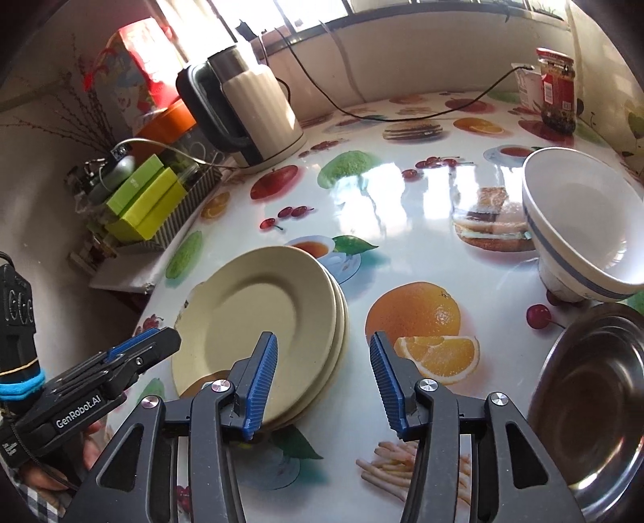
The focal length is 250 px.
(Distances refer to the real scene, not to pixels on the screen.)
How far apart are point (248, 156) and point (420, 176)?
291 millimetres

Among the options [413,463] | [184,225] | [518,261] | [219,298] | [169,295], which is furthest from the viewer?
[184,225]

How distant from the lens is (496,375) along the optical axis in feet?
0.360

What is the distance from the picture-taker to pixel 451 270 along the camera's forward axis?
162 millimetres

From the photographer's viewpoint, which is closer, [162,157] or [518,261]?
[518,261]

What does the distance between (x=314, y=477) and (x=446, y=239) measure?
19.6 centimetres

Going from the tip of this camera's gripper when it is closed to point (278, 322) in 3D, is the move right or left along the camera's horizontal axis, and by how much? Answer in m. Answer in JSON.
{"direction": "left", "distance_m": 0.031}

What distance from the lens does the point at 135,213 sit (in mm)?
362

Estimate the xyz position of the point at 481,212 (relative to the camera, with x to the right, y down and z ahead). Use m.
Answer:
(0.139, -0.053, 0.179)

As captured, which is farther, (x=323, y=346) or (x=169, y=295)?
(x=169, y=295)

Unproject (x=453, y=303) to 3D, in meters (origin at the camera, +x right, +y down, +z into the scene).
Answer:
(0.088, 0.021, 0.148)

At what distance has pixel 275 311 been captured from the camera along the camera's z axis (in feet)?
0.576

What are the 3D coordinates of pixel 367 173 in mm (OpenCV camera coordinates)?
(55, -118, 273)

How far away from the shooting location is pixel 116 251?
55.6 cm

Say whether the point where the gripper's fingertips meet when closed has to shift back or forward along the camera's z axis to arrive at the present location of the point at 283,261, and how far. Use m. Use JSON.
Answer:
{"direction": "forward", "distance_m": 0.061}

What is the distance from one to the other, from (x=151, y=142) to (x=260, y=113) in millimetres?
290

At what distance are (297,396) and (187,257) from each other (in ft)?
0.952

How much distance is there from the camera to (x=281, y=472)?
12.2 centimetres

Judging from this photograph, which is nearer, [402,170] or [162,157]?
[402,170]

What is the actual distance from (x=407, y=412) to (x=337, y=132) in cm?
43.9

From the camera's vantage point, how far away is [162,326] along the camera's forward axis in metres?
0.262

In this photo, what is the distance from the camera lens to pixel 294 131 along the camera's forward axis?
386 mm

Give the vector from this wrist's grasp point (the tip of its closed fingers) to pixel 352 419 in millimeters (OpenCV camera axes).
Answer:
(18, 52, 1)

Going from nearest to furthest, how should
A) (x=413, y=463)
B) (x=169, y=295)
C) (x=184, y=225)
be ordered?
(x=413, y=463), (x=169, y=295), (x=184, y=225)

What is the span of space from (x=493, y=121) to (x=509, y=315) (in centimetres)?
32.4

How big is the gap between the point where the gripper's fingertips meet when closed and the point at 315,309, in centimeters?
2.8

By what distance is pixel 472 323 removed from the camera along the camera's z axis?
135 mm
